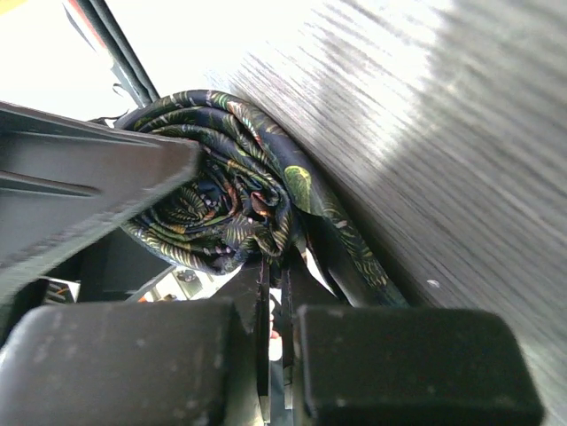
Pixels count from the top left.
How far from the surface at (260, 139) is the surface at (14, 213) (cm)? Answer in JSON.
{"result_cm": 8.6}
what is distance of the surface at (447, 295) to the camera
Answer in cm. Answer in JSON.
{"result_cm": 7.9}
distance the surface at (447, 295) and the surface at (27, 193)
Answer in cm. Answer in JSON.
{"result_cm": 13.2}
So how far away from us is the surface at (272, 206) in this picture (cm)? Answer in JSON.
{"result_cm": 12.0}
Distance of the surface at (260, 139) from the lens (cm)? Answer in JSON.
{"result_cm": 10.7}
